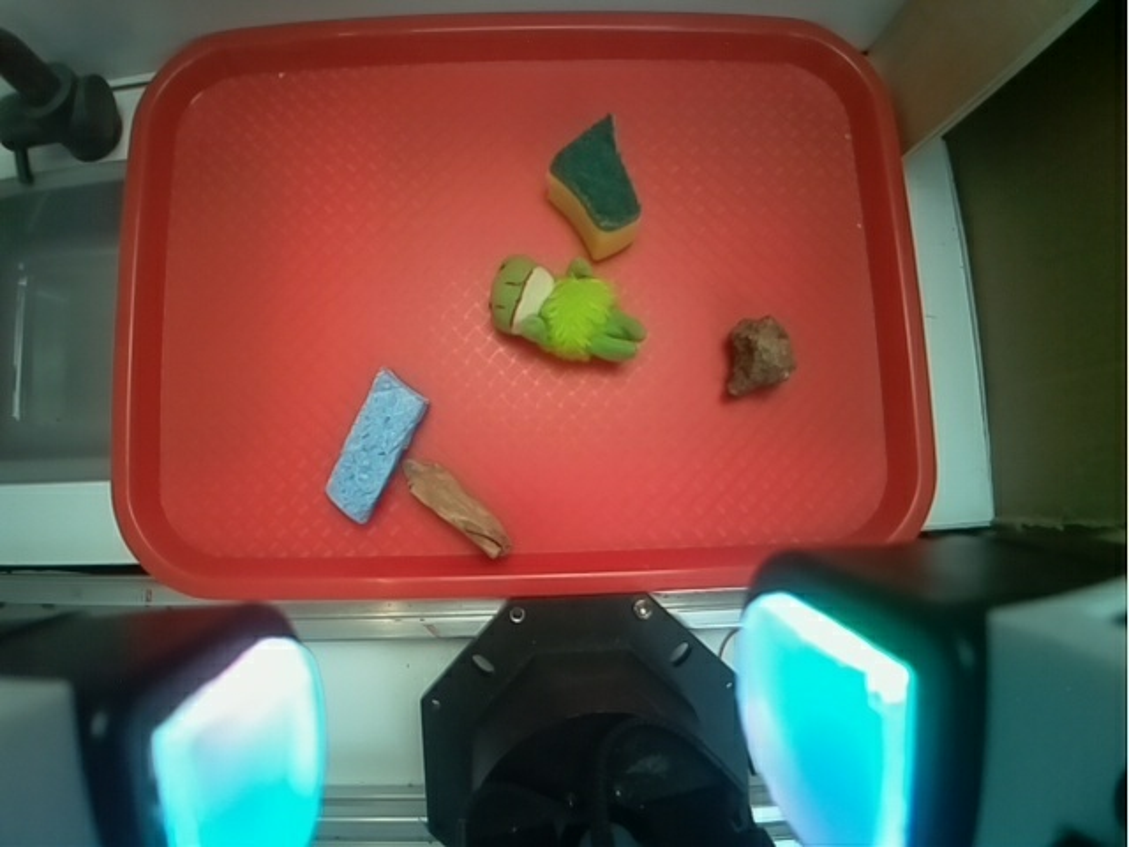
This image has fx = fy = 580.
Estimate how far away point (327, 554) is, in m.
0.290
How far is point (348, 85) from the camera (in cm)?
30.9
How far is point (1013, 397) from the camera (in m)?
0.287
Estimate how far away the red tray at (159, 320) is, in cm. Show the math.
Real span ≈ 41.4 cm
Opposite edges: (119, 312), (918, 299)
Span in the image = √((918 - 119)² + (312 - 299)²) = 799 px
Depth = focal length × real span / span in the image = 580 × 41.4 / 799 = 30.1 cm
